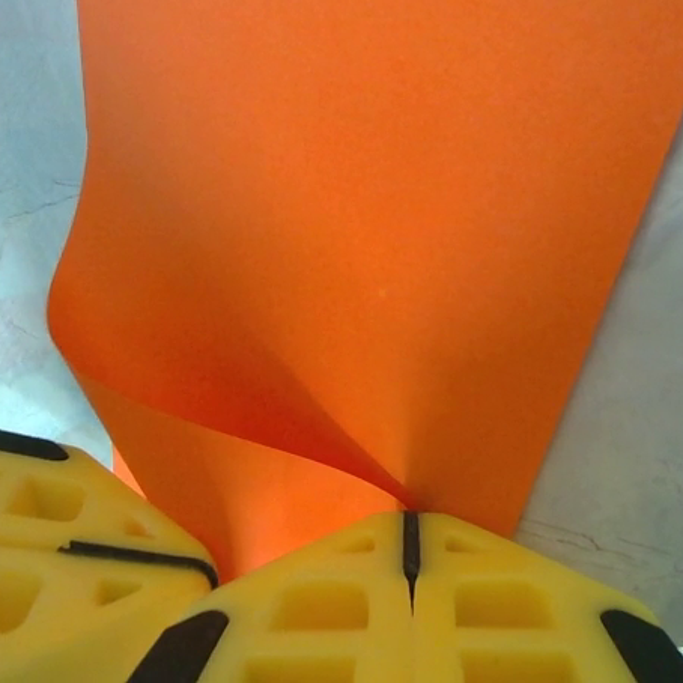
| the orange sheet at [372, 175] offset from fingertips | 1 cm left, then 6 cm up, then 1 cm forward |
